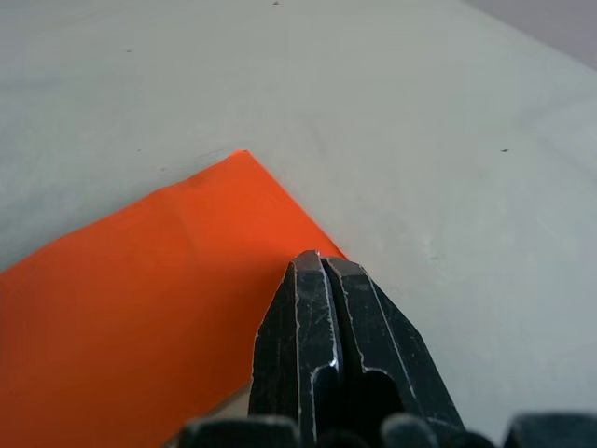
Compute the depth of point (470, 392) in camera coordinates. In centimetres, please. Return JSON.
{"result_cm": 8.9}
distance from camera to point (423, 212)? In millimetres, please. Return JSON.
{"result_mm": 125}
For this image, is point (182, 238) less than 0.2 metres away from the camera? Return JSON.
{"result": true}
